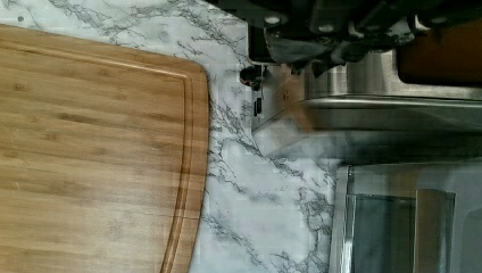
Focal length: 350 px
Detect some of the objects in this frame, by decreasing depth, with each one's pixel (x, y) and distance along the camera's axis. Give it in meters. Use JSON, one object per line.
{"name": "silver metal appliance", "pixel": [390, 217], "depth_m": 0.359}
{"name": "wooden cutting board", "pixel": [104, 147], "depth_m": 0.354}
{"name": "silver metal appliance", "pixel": [363, 112], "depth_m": 0.232}

